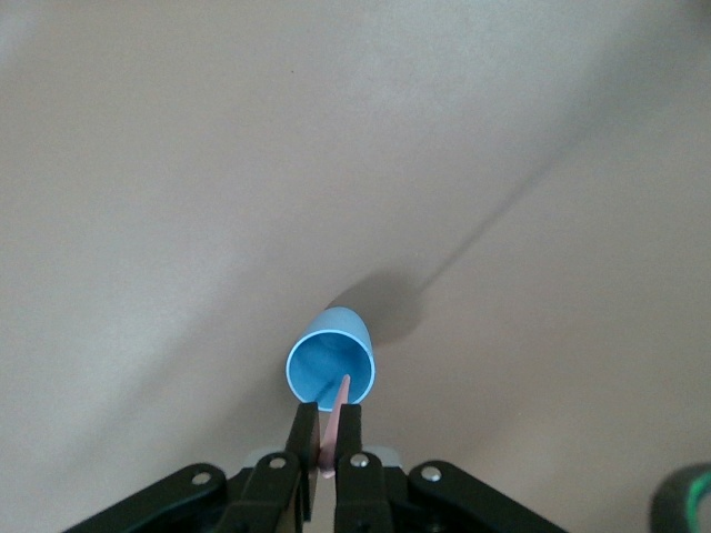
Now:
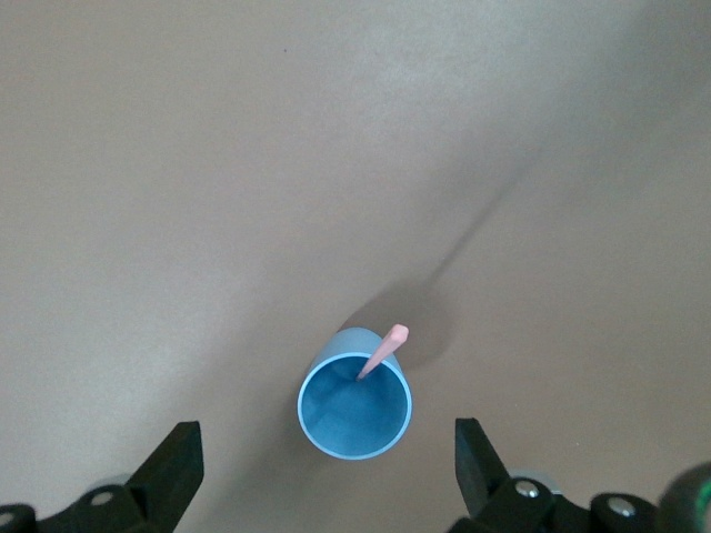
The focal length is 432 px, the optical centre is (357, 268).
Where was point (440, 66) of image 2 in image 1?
[424, 92]
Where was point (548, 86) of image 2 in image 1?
[515, 115]
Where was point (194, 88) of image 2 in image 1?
[214, 98]
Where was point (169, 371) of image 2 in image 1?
[184, 332]
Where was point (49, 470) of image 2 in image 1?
[84, 404]
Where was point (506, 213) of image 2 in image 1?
[471, 221]
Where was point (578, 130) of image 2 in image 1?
[538, 154]
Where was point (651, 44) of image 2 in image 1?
[606, 85]
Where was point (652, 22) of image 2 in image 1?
[608, 66]
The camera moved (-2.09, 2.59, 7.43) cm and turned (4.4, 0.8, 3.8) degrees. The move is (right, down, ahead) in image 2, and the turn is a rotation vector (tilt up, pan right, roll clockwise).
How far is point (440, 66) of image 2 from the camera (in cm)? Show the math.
Match in image 1: (424, 92)
Lens distortion: small
Without the rotation = (424, 92) rotated by (-4.4, -0.8, -3.8) degrees = (406, 126)
Disparity in y = 126 - 66 = 60 px
Pixels from centre = 126 - 268 = -142 px
Depth = (focal length · move down - pixels from centre · move ahead) / disparity = (432 · 2.59 - (-142) · 7.43) / 60 = (1118.88 - (-1055.06)) / 60 = 2173.94 / 60 = 36.2 cm
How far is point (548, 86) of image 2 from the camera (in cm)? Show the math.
Match in image 1: (515, 115)
Lens distortion: small
Without the rotation = (515, 115) rotated by (-4.4, -0.8, -3.8) degrees = (495, 142)
Disparity in y = 142 - 86 = 56 px
Pixels from centre = 142 - 268 = -126 px
Depth = (focal length · move down - pixels from centre · move ahead) / disparity = (432 · 2.59 - (-126) · 7.43) / 56 = (1118.88 - (-936.18)) / 56 = 2055.06 / 56 = 36.7 cm
